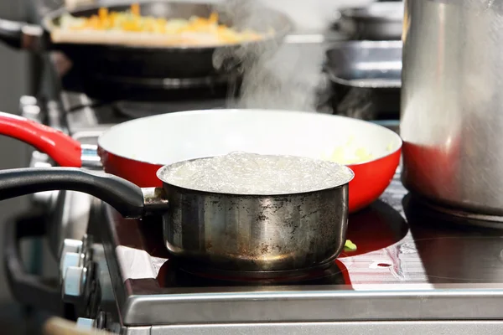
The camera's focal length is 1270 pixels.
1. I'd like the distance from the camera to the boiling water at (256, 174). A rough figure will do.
About 106 centimeters.
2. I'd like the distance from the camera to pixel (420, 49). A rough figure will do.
About 117 centimeters.
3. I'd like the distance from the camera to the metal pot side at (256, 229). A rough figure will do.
About 100 centimeters.
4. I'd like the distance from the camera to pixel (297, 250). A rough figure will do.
About 102 centimeters.
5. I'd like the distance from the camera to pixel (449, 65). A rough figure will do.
About 115 centimeters.
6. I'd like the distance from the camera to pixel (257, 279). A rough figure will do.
About 102 centimeters.
